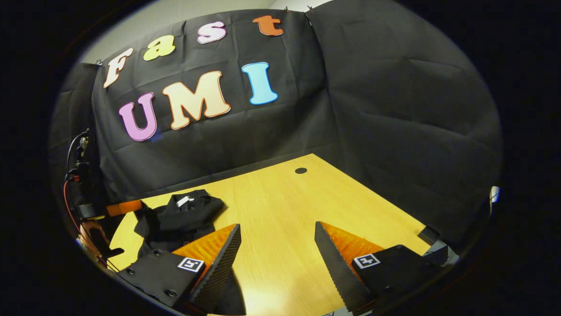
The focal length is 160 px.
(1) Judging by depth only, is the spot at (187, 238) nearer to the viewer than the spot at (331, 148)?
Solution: Yes.
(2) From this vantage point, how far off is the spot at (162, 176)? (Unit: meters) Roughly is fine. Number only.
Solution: 0.75
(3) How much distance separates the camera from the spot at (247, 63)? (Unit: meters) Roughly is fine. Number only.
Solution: 0.74
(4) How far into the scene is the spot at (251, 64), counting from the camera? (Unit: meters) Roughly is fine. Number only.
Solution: 0.75
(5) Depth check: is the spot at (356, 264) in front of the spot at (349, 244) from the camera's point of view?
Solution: Yes.
